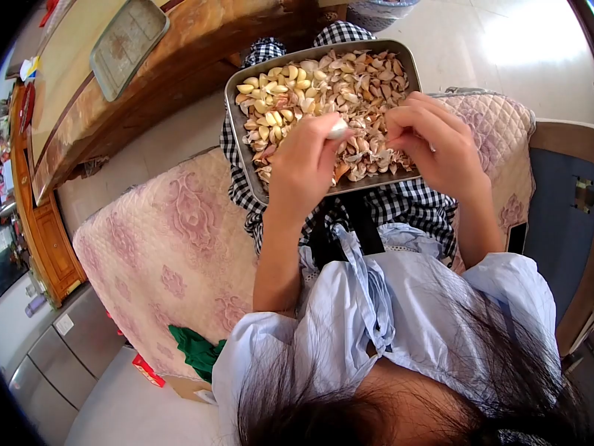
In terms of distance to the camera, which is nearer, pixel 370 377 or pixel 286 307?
pixel 370 377

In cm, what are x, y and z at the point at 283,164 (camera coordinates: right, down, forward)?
(-1.1, -4.6, 17.6)

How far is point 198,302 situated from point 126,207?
13.32 inches

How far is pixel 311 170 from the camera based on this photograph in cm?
17.6

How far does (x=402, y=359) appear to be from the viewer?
16.2 centimetres

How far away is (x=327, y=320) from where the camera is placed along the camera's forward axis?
20.8 centimetres

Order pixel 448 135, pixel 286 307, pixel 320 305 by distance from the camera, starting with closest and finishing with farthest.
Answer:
pixel 448 135
pixel 320 305
pixel 286 307

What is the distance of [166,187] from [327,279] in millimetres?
424

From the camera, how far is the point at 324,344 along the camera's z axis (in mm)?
187

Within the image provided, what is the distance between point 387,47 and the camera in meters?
0.220

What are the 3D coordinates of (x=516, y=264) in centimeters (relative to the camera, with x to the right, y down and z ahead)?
(23.6, 4.7, 15.8)

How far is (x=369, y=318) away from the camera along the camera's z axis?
0.189 metres

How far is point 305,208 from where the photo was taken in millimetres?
219

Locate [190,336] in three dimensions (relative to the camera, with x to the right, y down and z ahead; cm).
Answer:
(-35.7, 37.2, 62.9)

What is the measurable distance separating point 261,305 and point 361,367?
0.624 feet

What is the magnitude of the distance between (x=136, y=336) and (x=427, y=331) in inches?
44.90

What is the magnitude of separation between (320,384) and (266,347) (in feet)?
0.213

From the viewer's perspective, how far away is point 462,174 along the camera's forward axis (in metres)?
0.137

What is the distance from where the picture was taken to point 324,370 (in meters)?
0.167

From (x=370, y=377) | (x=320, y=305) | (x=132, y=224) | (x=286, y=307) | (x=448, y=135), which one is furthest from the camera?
(x=132, y=224)

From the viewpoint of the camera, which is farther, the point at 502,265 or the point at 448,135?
the point at 502,265

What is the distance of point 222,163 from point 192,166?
74 millimetres

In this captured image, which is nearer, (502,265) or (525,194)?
(502,265)
